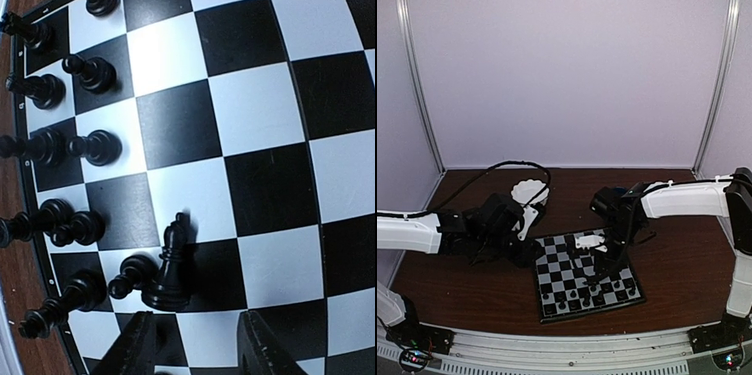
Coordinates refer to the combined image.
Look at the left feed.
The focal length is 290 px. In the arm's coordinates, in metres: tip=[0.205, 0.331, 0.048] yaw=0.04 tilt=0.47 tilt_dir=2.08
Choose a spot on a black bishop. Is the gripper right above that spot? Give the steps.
Black bishop: at (172, 263)
Going straight down, the gripper lands at: (207, 302)
Error right in the picture ≈ -0.012 m
Error up in the picture ≈ 0.020 m
Picture right, in the arm's axes = (cos(yaw), sin(yaw)) = (cos(0.04), sin(0.04)) = (0.999, 0.040)
Picture up, in the arm's axes = (-sin(yaw), cos(yaw)) = (-0.040, 0.999)
Move = error right × picture right + error up × picture up = -0.012 × (0.999, 0.040) + 0.020 × (-0.040, 0.999) = (-0.013, 0.019) m
Target = tip + move = (0.205, 0.331) + (-0.013, 0.019) = (0.192, 0.350) m
Length of the move = √((-0.013)² + 0.019²) = 0.023 m
Lined up (within 0.02 m)? 0.023 ≥ 0.02, so no
